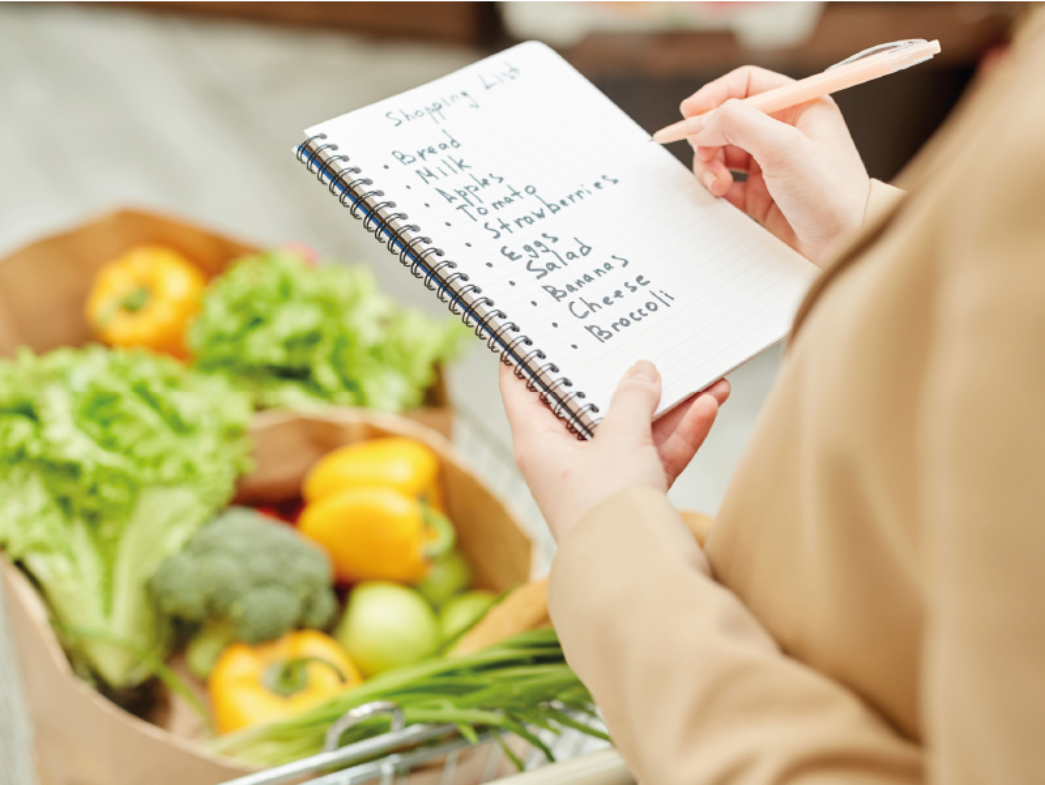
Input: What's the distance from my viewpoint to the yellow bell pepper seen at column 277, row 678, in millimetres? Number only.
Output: 765
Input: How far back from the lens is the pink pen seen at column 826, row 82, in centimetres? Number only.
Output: 58.1
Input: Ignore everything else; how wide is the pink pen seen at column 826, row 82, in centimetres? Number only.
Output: 1.0
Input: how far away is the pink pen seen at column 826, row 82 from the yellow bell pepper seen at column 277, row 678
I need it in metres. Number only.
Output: 0.450
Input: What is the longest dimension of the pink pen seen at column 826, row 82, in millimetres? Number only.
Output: 133
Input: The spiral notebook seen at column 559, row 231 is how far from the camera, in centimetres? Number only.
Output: 57.5
